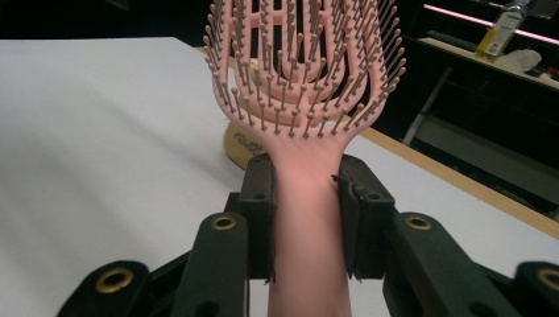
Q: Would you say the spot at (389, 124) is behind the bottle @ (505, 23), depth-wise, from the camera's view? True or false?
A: true
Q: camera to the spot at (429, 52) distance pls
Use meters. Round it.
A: 0.98 meters
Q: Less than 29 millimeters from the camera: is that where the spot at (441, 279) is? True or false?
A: false
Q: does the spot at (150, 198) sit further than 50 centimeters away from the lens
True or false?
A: false
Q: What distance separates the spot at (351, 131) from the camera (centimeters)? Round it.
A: 9 centimeters
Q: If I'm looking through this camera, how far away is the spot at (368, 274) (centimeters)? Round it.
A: 8 centimeters
